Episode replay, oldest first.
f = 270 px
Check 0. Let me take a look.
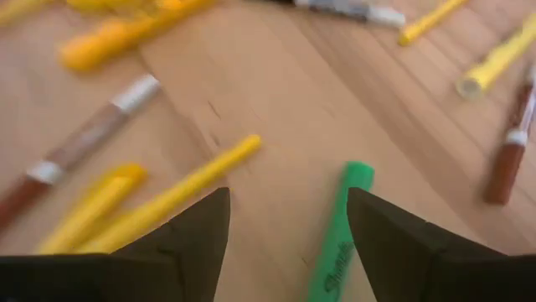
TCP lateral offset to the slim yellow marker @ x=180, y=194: 60 mm to the left
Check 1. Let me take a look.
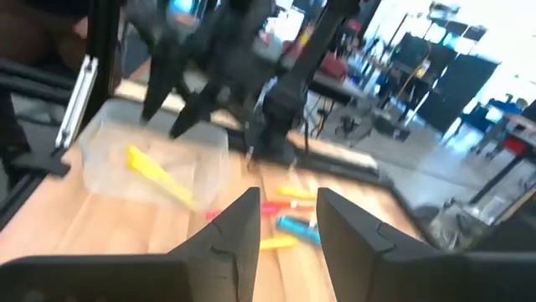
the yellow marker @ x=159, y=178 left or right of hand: left
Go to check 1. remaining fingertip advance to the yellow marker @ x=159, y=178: 281 mm
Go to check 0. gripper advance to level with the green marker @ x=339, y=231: 33 mm
